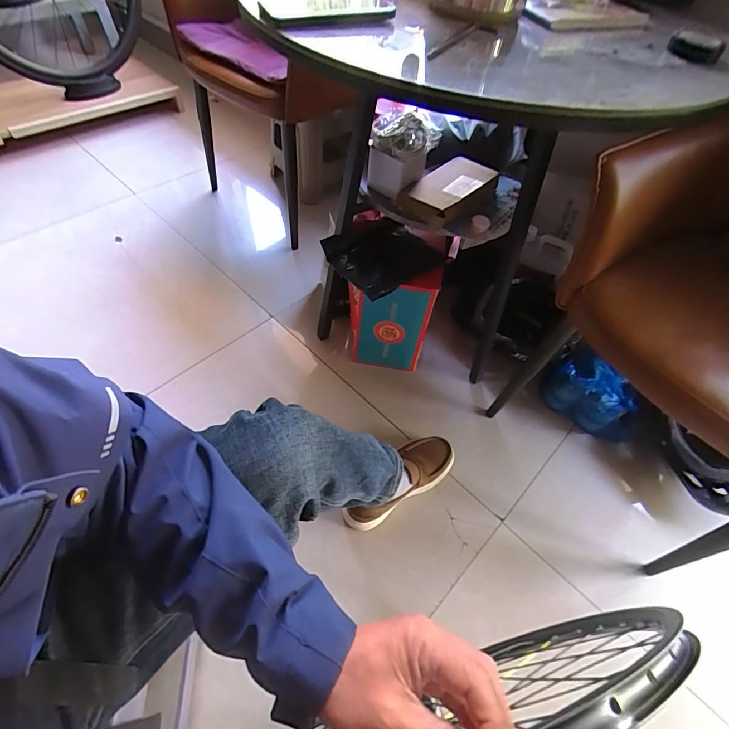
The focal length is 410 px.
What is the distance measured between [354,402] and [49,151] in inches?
57.33

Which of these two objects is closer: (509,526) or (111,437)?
(111,437)

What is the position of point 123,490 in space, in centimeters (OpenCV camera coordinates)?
(-18.1, 9.5, 30.5)

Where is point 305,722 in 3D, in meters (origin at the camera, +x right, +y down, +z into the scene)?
(-0.043, 0.261, 0.296)

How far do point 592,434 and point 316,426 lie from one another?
2.643ft

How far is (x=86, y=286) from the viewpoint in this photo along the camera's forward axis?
1.240m

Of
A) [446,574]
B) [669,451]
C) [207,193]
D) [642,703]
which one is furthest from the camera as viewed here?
[207,193]

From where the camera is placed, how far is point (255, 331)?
3.538 feet

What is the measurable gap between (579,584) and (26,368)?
927 millimetres

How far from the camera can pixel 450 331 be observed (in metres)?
1.092

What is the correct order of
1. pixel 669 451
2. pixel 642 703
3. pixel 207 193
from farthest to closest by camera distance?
1. pixel 207 193
2. pixel 669 451
3. pixel 642 703

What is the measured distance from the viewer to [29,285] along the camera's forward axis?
121.2cm

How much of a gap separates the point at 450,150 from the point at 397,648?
85.5 cm

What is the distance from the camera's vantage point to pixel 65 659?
0.376 metres

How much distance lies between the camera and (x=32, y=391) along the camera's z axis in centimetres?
24.5

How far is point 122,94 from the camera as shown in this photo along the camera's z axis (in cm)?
150.2

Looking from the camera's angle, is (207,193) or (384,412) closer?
(384,412)

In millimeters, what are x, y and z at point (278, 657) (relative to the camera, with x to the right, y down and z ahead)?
(-60, 203, 281)

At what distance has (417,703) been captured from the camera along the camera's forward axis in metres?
0.268

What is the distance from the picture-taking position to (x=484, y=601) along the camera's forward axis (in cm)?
76.9

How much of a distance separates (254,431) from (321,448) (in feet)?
0.238

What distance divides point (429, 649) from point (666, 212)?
2.235 feet

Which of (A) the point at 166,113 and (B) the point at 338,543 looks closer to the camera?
(B) the point at 338,543
